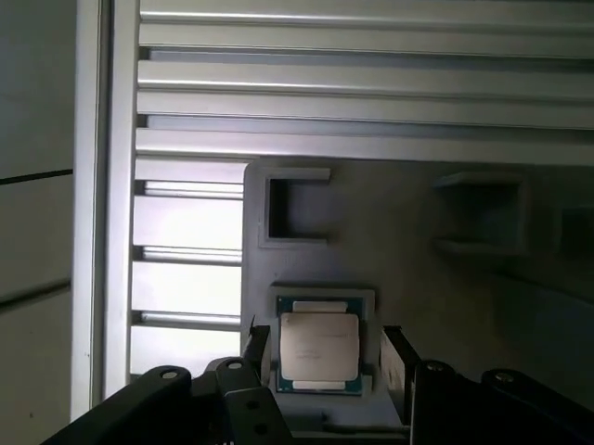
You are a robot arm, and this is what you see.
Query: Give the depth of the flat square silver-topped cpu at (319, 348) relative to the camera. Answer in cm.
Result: 19.7 cm
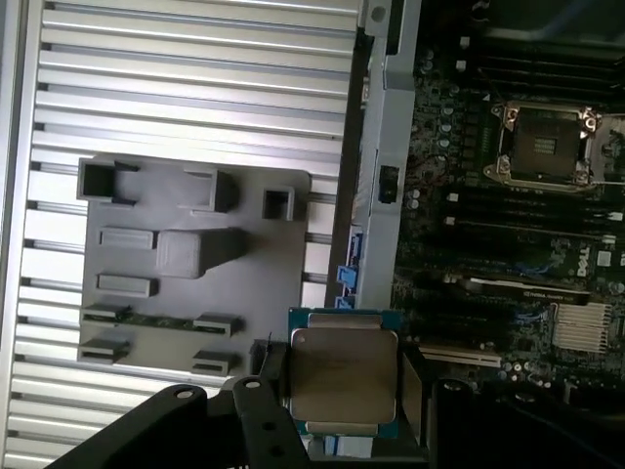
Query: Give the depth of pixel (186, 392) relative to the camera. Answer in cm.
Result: 10.3 cm
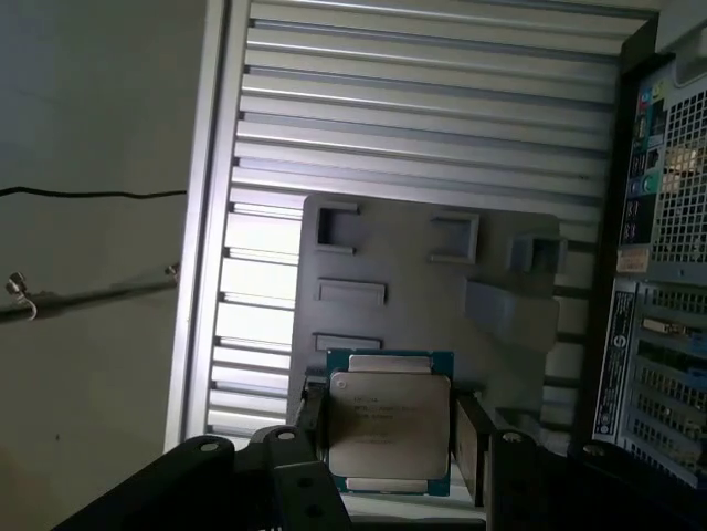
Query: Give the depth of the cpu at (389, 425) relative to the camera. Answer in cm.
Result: 15.5 cm
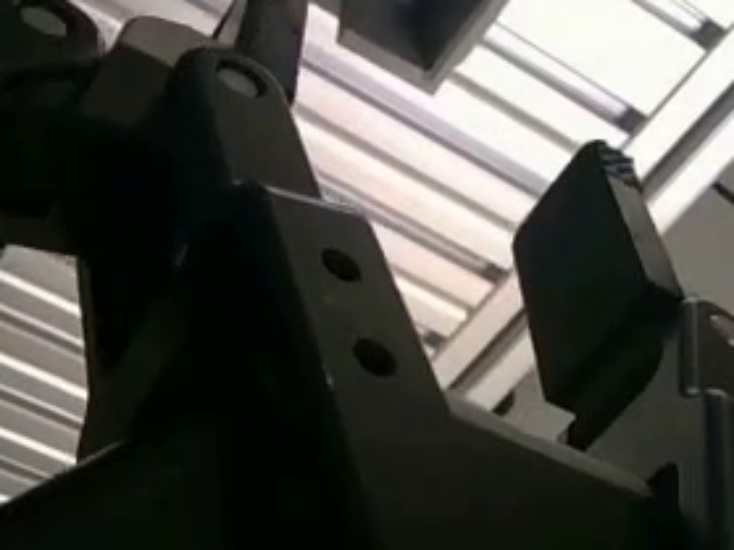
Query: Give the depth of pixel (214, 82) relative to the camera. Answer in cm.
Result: 10.4 cm
